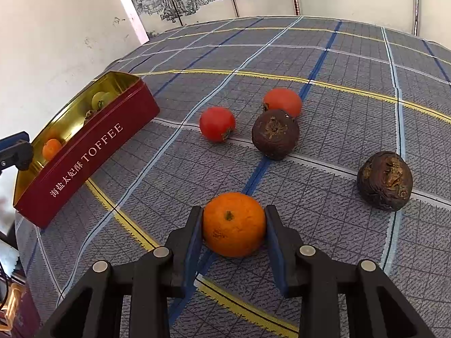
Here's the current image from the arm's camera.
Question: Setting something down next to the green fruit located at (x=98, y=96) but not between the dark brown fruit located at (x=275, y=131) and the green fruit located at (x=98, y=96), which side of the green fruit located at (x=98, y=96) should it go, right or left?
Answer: left

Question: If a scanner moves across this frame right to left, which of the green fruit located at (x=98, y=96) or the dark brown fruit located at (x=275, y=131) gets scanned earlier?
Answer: the dark brown fruit

